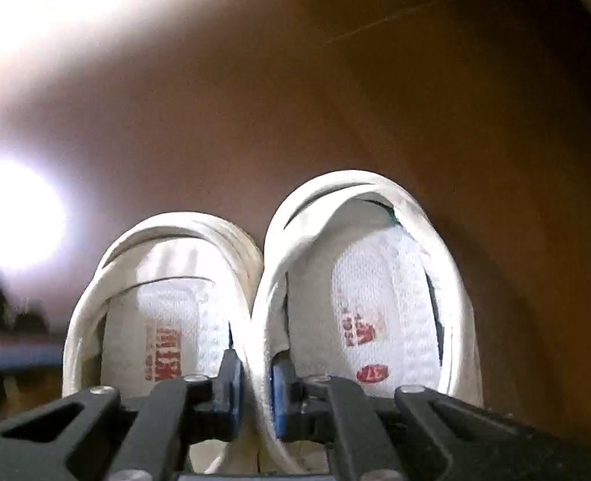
> Please tell me the depth of point (x=97, y=25) as seen from the camera.
Around 26.9 cm.
> Looking at this photo, what's the depth of point (x=196, y=168)?
Around 23.3 cm.
> Estimate the camera's range to point (x=197, y=113).
Around 24.1 cm.
> Which one is farther, camera-wise: point (x=588, y=442) or point (x=125, y=30)?
Point (x=125, y=30).
> Estimate the camera's range to point (x=442, y=34).
Around 24.1 cm.
> Please report the distance between the lens and point (x=188, y=200).
Around 23.0 cm.
